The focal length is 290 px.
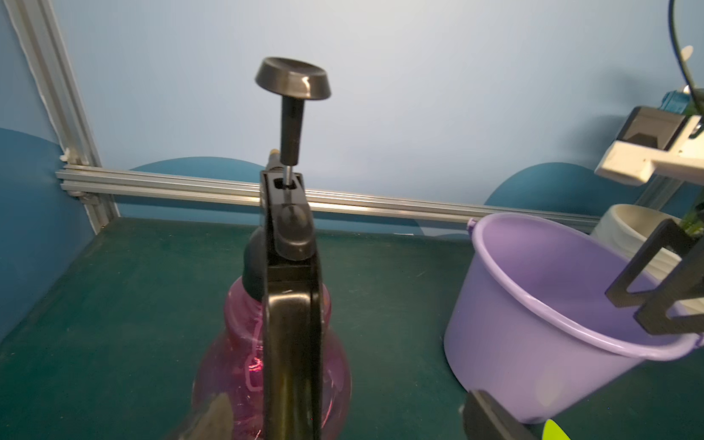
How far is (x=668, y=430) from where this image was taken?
36.1 cm

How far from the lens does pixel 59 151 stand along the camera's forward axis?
16.57 inches

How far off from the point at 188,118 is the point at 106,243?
220 millimetres

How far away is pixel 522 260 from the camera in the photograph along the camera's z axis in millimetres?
396

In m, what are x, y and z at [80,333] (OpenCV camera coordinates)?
(-0.315, 0.123, 0.323)

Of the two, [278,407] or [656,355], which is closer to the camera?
[278,407]

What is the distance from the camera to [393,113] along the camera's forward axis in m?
0.493

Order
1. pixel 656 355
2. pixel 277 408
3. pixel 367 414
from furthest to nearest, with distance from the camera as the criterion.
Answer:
pixel 367 414 > pixel 656 355 > pixel 277 408

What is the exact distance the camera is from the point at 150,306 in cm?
36.5

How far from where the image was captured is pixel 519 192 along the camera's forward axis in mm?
607

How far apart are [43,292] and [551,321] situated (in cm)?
61.4

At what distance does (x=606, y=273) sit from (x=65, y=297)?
67.4 centimetres

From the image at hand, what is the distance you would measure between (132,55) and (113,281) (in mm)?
294

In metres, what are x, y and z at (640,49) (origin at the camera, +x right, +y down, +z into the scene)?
(0.476, -0.262, 0.485)

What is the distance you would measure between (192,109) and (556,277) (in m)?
0.581

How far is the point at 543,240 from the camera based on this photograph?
1.266 ft

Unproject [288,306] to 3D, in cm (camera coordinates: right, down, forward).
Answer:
(-2.6, 3.4, 11.6)

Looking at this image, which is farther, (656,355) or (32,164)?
(32,164)

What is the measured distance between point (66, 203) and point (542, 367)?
660 millimetres

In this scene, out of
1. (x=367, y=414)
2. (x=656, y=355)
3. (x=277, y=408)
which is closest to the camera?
(x=277, y=408)

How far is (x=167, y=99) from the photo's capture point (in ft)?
1.430

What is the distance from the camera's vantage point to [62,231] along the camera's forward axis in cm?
42.5

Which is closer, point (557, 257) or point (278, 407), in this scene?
point (278, 407)
